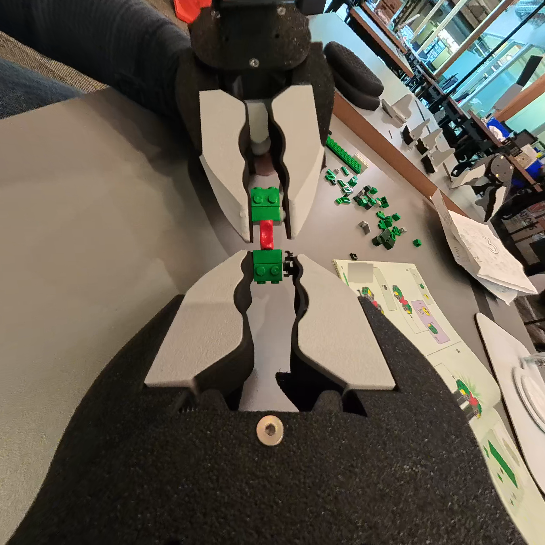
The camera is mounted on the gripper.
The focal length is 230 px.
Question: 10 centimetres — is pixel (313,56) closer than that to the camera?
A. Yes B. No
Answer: B

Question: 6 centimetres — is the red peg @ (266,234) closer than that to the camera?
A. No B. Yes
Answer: A

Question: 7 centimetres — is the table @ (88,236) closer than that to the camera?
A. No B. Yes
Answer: A

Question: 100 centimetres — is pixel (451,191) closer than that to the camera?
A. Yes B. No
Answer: A

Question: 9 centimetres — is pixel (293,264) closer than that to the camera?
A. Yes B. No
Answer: B

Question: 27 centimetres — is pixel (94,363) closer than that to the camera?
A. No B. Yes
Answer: B

